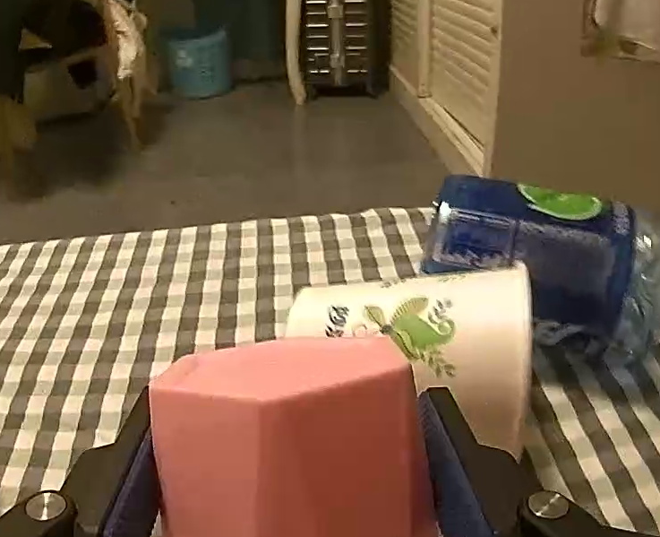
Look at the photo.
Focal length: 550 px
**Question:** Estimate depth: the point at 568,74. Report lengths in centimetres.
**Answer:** 110.0

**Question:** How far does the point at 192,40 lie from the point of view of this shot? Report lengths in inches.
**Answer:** 86.5

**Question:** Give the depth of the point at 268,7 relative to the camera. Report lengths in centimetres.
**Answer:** 226.9

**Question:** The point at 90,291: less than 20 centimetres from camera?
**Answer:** no

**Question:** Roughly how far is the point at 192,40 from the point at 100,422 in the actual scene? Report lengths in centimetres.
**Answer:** 230.4

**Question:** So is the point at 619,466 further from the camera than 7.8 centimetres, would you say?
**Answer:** yes

